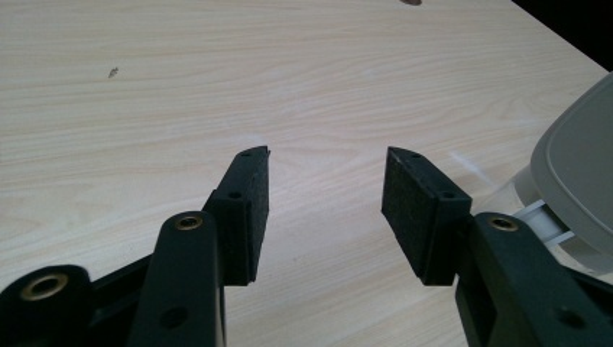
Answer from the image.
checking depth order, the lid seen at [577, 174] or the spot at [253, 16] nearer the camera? the lid seen at [577, 174]
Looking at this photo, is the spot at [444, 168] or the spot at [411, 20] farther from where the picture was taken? the spot at [411, 20]
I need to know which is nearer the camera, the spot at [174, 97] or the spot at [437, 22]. the spot at [174, 97]
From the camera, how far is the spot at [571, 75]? 45.7 centimeters
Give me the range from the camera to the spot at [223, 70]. 31.2 centimeters
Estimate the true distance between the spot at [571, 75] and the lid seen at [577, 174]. 43.4 centimeters
